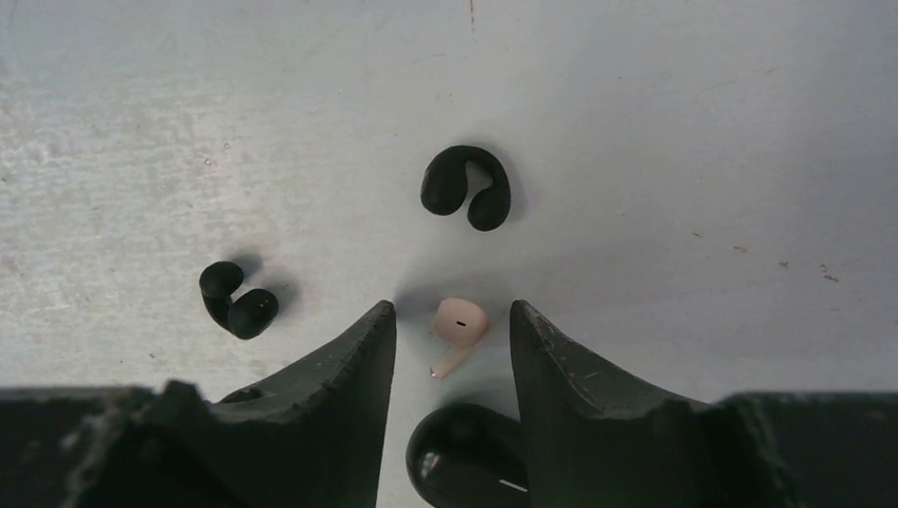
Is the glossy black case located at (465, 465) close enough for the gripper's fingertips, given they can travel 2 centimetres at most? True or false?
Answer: false
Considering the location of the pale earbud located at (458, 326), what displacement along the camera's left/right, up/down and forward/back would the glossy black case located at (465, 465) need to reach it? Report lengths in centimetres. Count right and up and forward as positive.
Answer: [+0, +5, +0]
